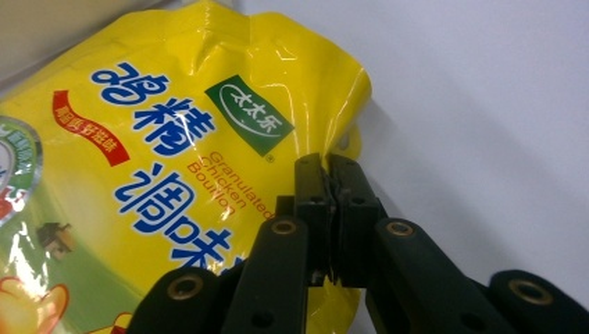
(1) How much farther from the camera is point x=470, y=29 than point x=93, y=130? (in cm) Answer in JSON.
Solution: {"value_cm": 3.7}
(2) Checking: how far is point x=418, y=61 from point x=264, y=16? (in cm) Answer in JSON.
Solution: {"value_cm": 7.0}
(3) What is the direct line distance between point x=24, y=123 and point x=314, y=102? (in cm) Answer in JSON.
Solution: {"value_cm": 10.0}
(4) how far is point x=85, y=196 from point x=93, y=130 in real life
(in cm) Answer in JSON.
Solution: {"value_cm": 2.4}
